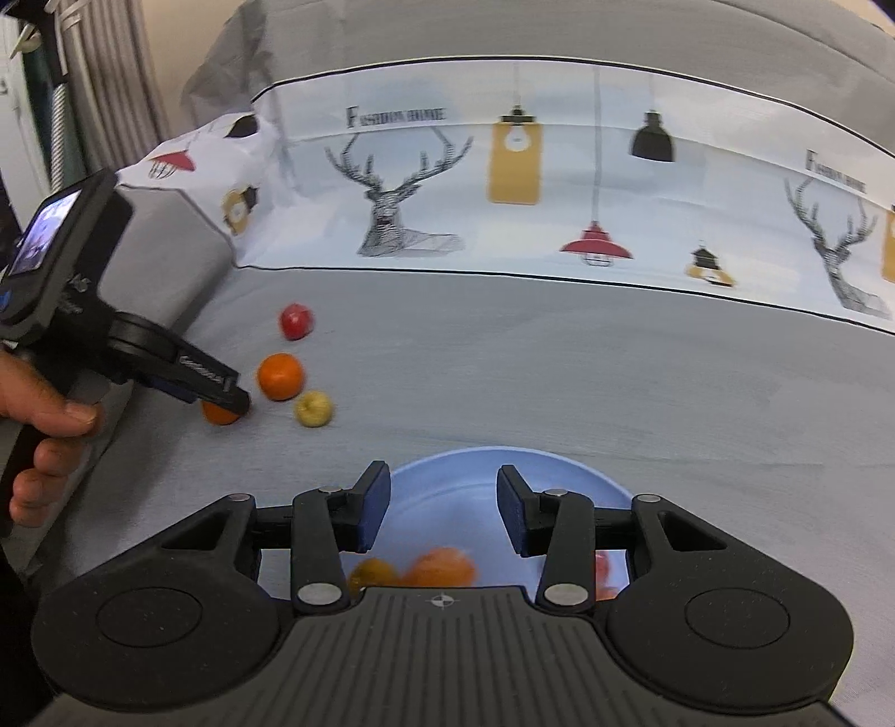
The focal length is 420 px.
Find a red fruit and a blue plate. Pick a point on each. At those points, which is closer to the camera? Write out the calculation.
Red fruit: at (296, 319), depth ~ 36.6 cm
Blue plate: at (442, 495), depth ~ 24.6 cm
Comparison: 24.6 < 36.6
Answer: blue plate
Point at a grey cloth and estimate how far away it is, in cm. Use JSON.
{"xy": [756, 418], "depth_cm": 26.2}
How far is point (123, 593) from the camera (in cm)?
4.6
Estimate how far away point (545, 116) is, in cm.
42.8
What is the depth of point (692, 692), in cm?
3.3
